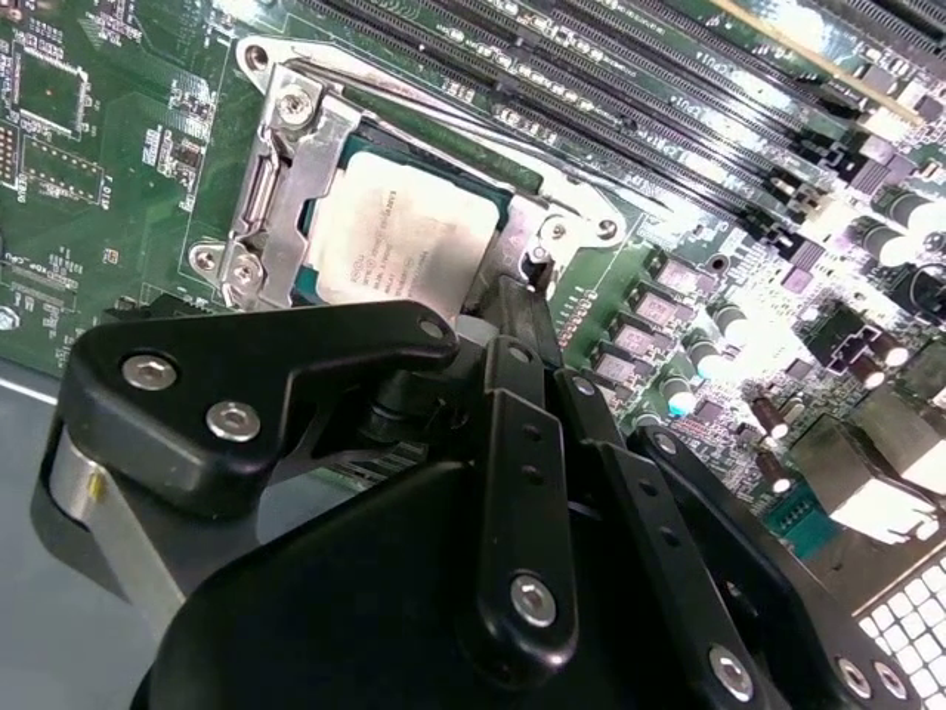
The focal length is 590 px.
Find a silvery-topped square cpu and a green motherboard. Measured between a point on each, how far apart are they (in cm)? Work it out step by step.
Silvery-topped square cpu: pixel (399, 230), depth ≈ 14.9 cm
Green motherboard: pixel (89, 193), depth ≈ 15.7 cm
Difference across the image ≈ 8.6 cm
Depth difference = 15.7 - 14.9 = 0.8 cm
Distance = √(difference across the image² + depth difference²) = √(8.6² + 0.8²) = 8.6 cm
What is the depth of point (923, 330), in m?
0.164
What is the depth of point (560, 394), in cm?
12.3
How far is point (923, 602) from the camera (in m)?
0.158
